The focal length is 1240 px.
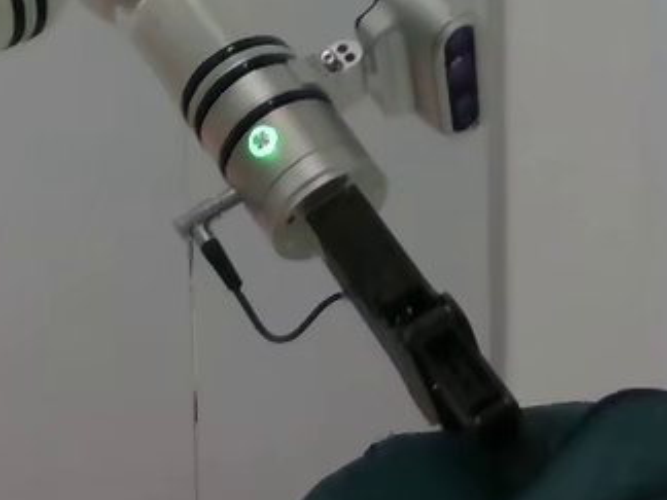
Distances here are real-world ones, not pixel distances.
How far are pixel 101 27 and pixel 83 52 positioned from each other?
1.43 inches

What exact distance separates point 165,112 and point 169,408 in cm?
35.9

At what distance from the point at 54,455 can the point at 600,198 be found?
0.744 m

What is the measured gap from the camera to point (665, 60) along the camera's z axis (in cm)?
103.0

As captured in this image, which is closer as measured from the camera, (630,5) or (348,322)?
(630,5)

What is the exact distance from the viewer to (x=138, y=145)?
58.95 inches

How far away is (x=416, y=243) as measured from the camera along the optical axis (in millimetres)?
1507

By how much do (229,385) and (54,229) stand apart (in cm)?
28.0

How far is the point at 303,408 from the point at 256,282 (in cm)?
16.6

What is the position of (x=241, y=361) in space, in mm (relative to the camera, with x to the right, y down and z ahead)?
(-111, 136, 1527)

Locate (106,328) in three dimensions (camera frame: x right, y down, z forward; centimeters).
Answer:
(-27.2, 9.4, 151.8)

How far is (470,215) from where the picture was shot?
1.506 m

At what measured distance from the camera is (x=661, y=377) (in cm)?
106.4

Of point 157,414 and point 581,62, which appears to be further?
point 157,414

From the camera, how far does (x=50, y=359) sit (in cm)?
151.9

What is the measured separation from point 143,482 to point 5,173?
40.6 cm

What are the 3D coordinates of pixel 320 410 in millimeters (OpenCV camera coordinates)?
(-16, 197, 1535)

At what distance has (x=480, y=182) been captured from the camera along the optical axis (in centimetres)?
150.2

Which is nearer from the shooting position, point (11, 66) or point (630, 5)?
point (630, 5)

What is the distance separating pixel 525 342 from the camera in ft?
4.683

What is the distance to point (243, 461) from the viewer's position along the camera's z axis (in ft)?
5.052
